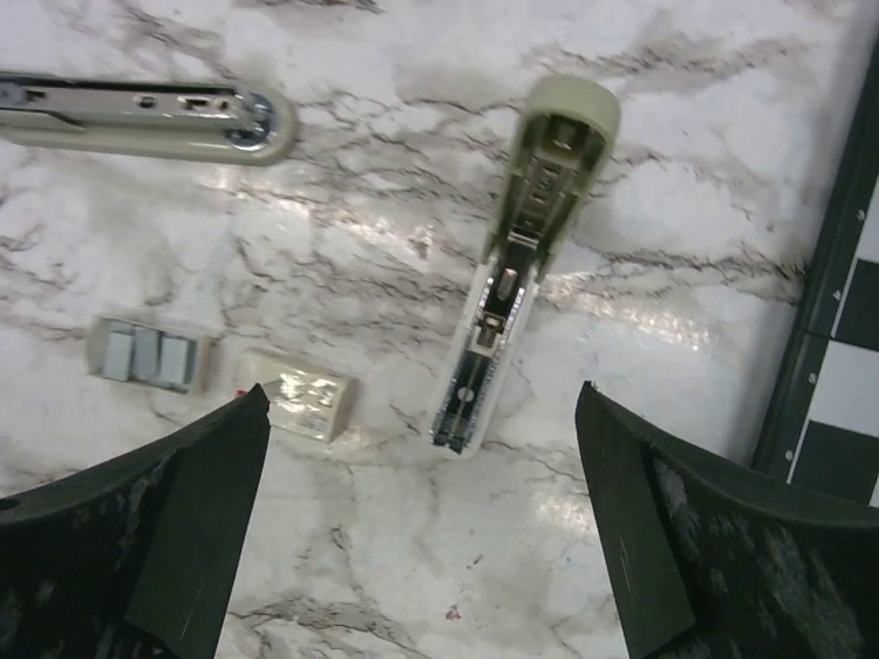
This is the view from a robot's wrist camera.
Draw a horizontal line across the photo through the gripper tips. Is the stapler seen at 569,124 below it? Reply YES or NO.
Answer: NO.
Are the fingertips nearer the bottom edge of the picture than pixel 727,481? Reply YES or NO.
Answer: NO.
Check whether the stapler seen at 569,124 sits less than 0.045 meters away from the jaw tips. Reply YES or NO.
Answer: NO.
